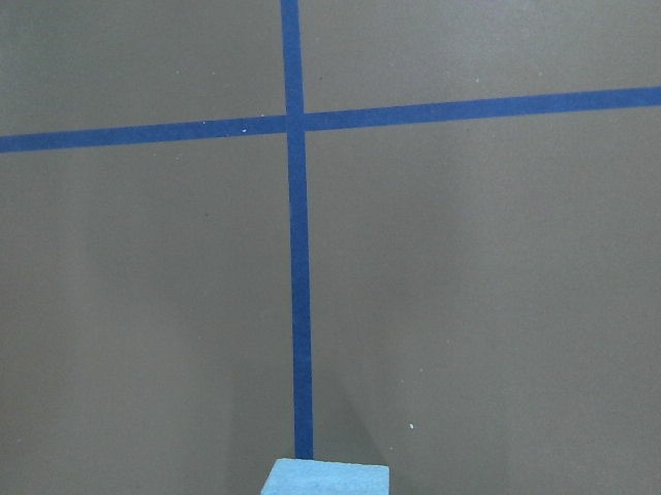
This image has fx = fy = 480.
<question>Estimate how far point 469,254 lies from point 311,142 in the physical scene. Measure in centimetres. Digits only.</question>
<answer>10.4</answer>
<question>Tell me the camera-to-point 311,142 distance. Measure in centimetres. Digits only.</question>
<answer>26.3</answer>
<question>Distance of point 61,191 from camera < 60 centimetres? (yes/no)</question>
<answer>yes</answer>
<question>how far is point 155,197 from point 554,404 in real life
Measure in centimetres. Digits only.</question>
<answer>24.1</answer>
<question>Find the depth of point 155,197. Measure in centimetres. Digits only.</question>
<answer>27.0</answer>
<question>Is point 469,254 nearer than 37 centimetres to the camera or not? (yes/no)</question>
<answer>yes</answer>
